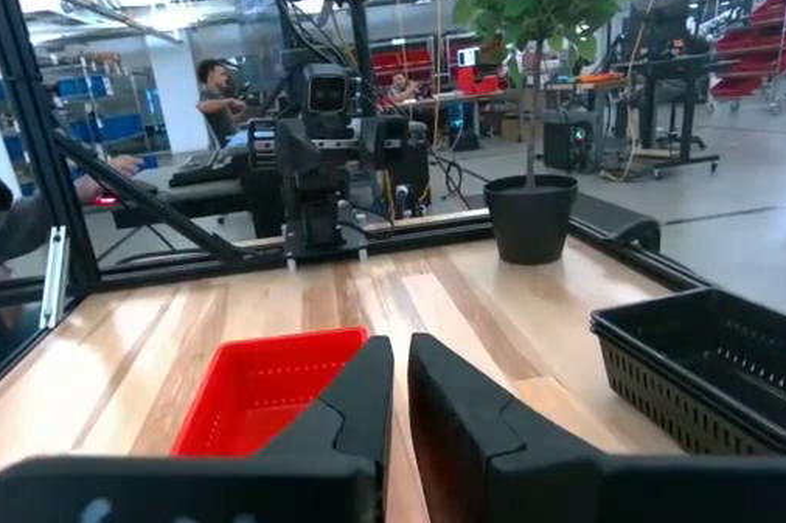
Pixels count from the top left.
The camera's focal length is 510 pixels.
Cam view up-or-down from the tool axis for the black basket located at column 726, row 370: down
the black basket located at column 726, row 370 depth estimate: 38.3 cm
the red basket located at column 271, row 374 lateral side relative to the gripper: left
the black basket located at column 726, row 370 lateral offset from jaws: 27.8 cm right
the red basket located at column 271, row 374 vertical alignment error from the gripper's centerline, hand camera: 15.4 cm down
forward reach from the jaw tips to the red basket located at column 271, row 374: 24.2 cm
